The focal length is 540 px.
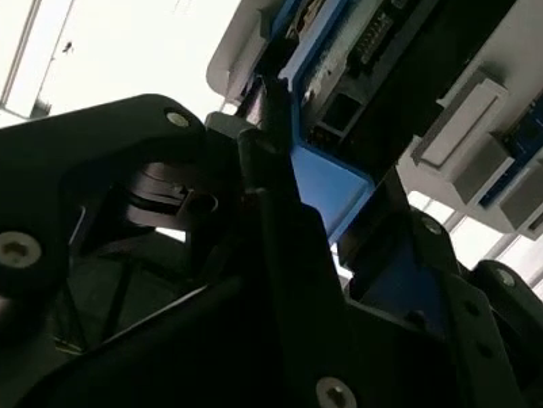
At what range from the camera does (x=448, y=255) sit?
0.114 m

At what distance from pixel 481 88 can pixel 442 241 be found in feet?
0.553

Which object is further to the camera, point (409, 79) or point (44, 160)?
point (409, 79)

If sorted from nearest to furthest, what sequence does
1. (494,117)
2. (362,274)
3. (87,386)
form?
(87,386) → (362,274) → (494,117)

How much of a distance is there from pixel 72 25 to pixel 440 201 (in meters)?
0.218

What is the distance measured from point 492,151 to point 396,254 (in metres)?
0.186

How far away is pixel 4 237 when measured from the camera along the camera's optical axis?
0.066 m

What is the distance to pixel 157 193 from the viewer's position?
0.353ft

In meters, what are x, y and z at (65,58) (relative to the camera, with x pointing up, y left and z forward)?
(0.073, 0.103, 0.266)

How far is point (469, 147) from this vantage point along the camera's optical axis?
0.924 feet

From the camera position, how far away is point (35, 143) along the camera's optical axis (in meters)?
0.083

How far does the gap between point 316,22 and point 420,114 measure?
0.150ft

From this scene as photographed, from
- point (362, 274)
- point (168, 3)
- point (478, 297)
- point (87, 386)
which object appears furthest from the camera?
point (168, 3)

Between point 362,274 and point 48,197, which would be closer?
point 48,197

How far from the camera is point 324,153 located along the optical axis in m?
0.118

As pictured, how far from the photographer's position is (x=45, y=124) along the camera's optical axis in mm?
88

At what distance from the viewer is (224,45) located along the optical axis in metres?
0.257

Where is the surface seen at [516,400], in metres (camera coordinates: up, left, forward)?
(-0.028, -0.035, 0.077)

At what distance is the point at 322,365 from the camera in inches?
2.67

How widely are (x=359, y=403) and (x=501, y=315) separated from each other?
0.054 meters

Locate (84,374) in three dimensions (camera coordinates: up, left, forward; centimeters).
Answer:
(-2.0, 2.1, 6.3)

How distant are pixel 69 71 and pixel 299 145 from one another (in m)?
0.195
